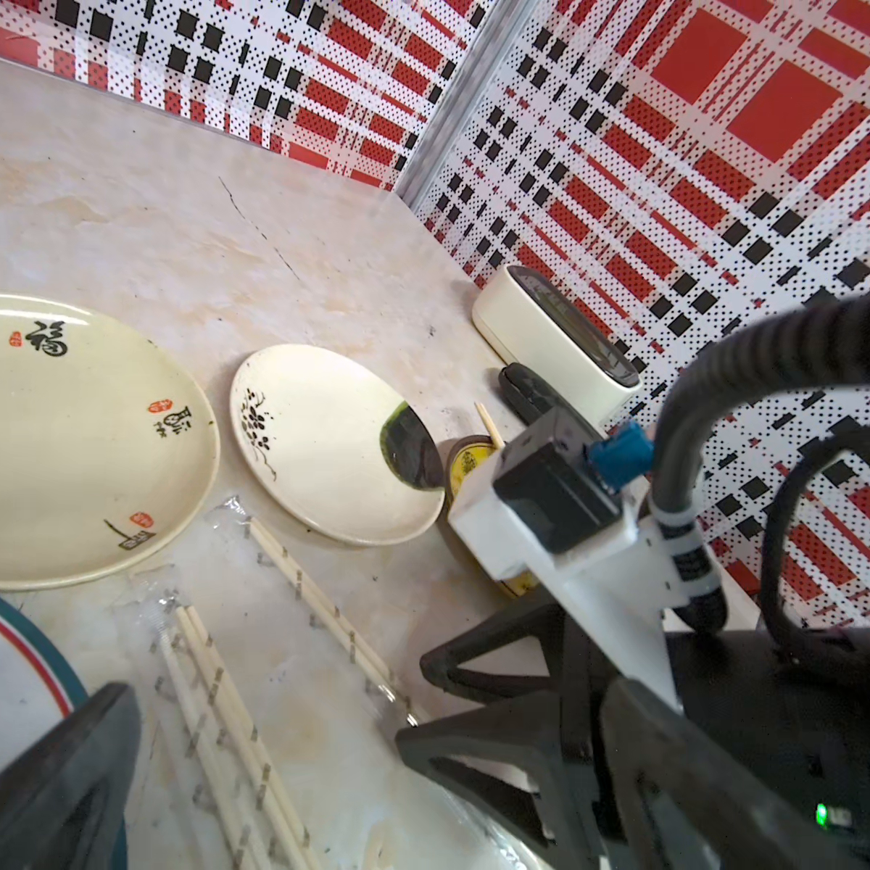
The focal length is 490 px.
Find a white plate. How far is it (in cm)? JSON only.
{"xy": [334, 439], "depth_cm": 32.2}
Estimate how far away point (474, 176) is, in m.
0.762
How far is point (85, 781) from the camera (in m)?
0.082
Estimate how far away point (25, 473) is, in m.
0.205
